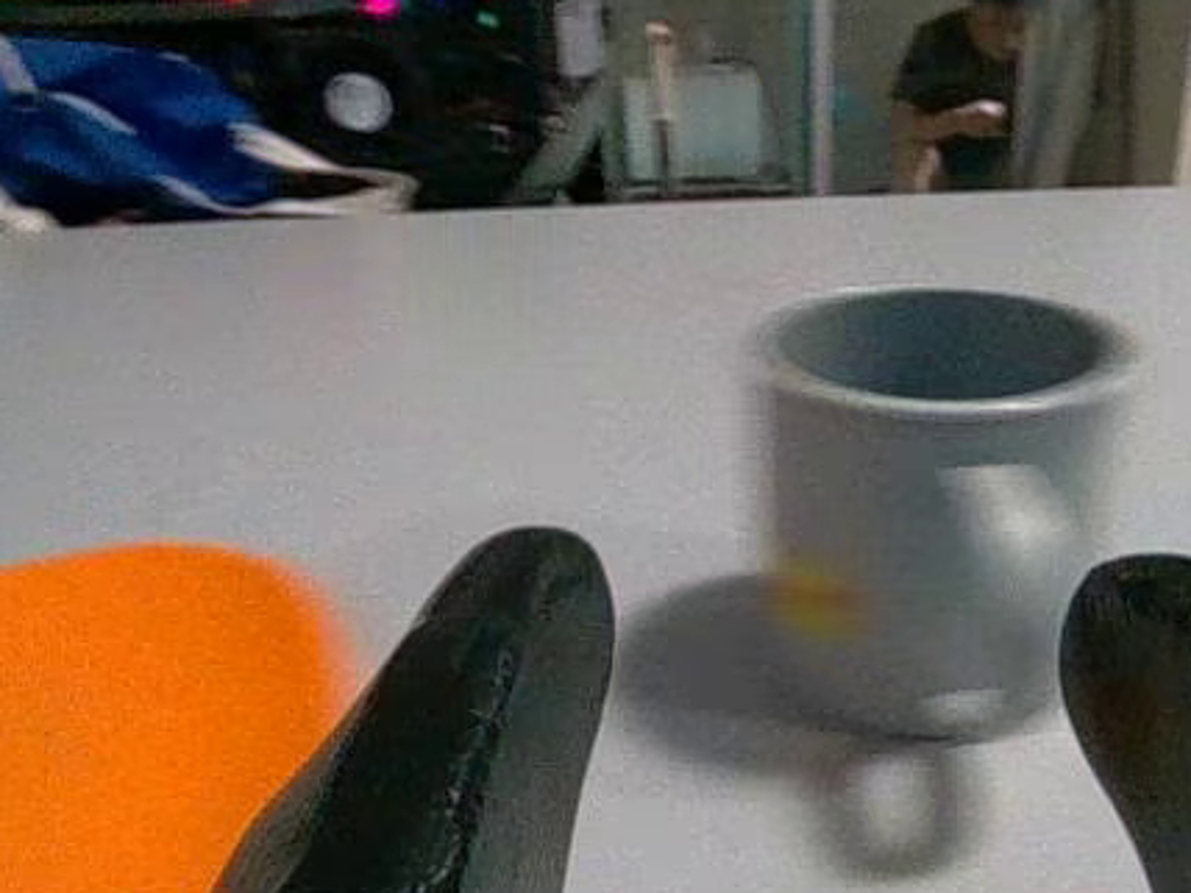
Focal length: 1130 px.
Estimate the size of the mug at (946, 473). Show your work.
Actual size: about 10.9 cm
Opposite edges: (946, 290), (946, 735)
Size in the image = 735 - 290 = 445 px
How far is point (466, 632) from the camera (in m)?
0.079
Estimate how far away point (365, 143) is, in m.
1.014
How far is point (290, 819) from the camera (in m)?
0.064
